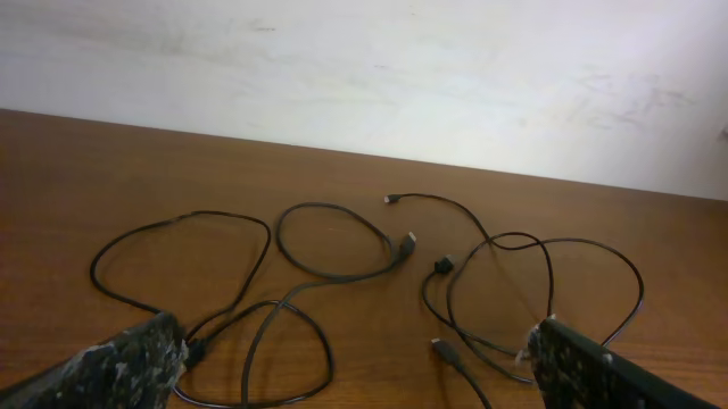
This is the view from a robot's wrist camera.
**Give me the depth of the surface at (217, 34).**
Roughly 20.4 inches

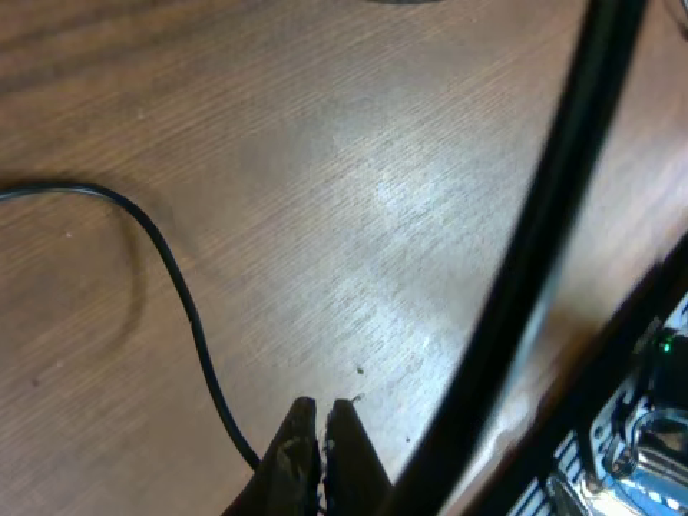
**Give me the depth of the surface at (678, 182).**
Roughly 16.1 inches

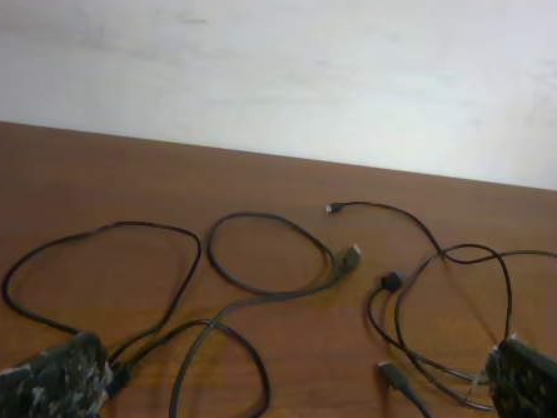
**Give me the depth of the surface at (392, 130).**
Roughly 24.7 inches

